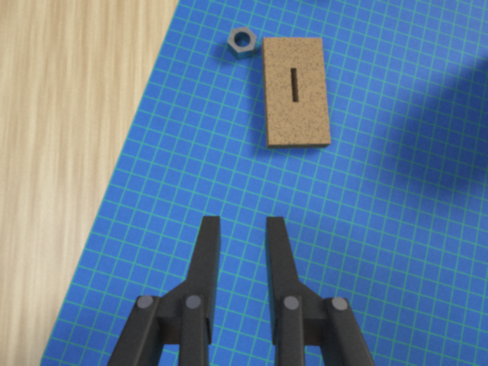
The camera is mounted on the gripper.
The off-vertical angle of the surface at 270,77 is 90°.
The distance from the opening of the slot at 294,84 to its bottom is 0.8 centimeters.
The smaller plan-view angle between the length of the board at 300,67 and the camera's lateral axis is 88°.
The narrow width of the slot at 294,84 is 0.4 centimeters.
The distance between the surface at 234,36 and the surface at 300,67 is 5.4 centimeters.
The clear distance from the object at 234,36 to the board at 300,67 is 0.5 centimeters.
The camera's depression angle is 80°.
